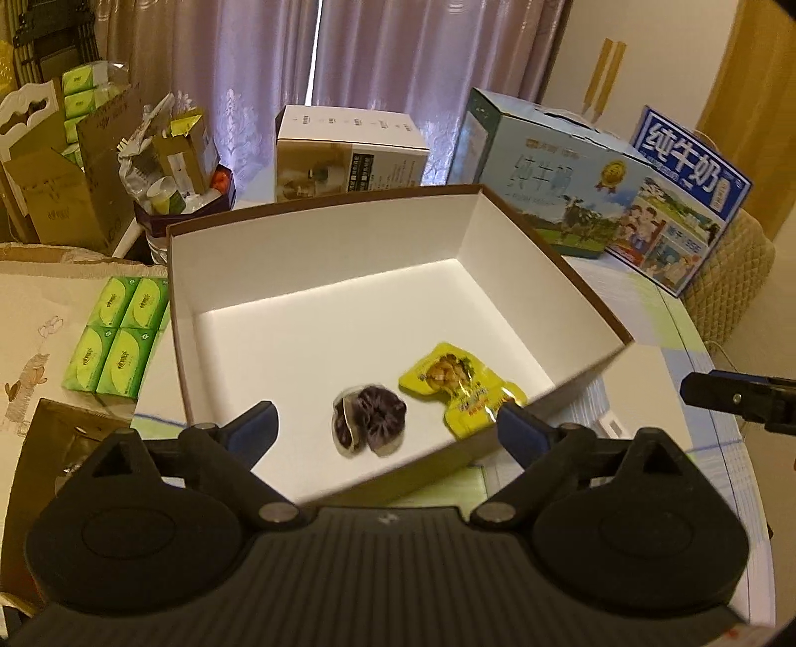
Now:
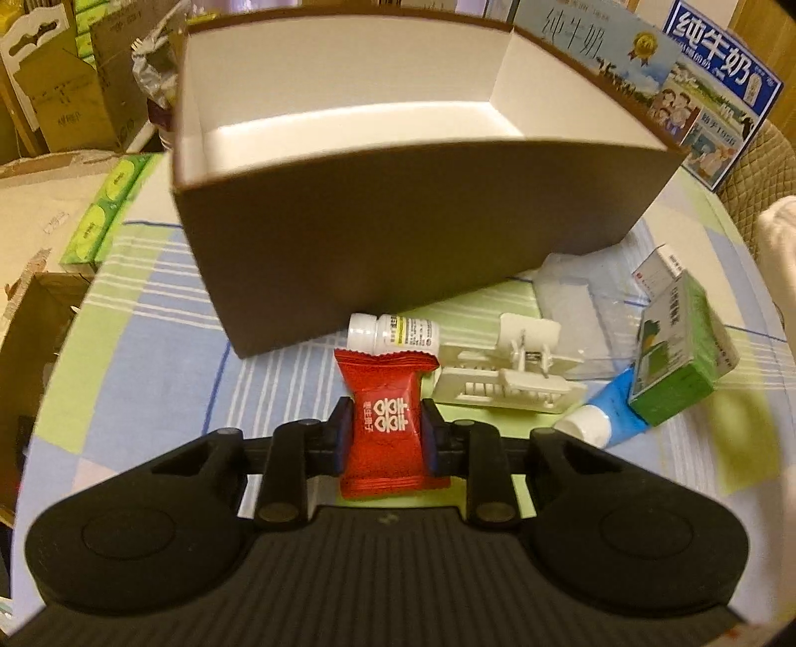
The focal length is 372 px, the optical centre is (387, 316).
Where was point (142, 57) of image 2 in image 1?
[128, 160]
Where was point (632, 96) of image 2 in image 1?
[597, 224]
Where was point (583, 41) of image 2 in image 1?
[551, 182]
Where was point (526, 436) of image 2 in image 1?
hidden
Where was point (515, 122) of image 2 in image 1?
[481, 283]
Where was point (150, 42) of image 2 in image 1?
[135, 143]
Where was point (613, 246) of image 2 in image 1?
[561, 411]
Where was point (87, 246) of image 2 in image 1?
[87, 374]
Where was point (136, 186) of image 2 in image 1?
[129, 314]
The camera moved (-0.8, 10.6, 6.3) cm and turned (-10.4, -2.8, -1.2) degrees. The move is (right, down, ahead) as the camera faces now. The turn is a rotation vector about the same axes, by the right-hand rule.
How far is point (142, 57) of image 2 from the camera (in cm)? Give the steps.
Same point in image 1: (128, 160)
Lens distortion: too large to triangulate
Estimated depth ≈ 59.0 cm
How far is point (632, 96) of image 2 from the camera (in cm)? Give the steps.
Same point in image 1: (597, 224)
Lens distortion: too large to triangulate
Estimated depth ≈ 39.6 cm
